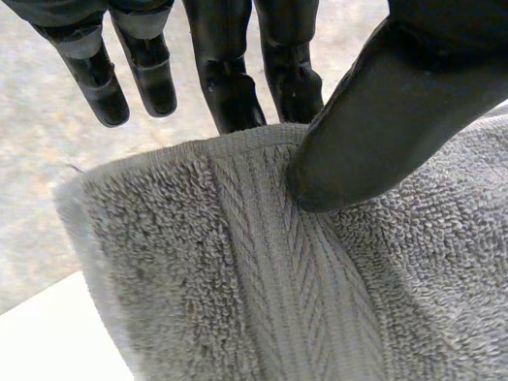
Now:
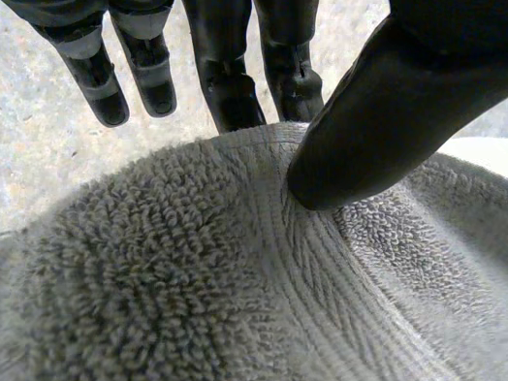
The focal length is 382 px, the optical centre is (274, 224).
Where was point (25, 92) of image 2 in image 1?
[71, 151]
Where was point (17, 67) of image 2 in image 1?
[60, 135]
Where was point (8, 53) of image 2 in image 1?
[51, 128]
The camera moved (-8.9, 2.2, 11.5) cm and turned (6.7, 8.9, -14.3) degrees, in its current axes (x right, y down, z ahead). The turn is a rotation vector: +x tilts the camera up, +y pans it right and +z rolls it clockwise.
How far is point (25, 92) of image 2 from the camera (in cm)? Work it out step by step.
Match in image 1: (71, 151)
Lens distortion: small
Corrected for the turn = (71, 151) rotated by (-6.7, -8.9, 14.3) degrees = (16, 133)
Disparity in y = 133 - 92 = 41 px
Pixels from centre = 133 - 224 = -91 px
Depth = (focal length × move down - pixels from centre × move ahead) / disparity = (382 × 2.2 - (-91) × 11.5) / 41 = (840.4 - (-1046.5)) / 41 = 1886.9 / 41 = 46.0 cm
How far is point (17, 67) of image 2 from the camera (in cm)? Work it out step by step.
Match in image 1: (60, 135)
Lens distortion: small
Corrected for the turn = (60, 135) rotated by (-6.7, -8.9, 14.3) degrees = (9, 113)
Disparity in y = 113 - 67 = 46 px
Pixels from centre = 113 - 224 = -111 px
Depth = (focal length × move down - pixels from centre × move ahead) / disparity = (382 × 2.2 - (-111) × 11.5) / 46 = (840.4 - (-1276.5)) / 46 = 2116.9 / 46 = 46.0 cm
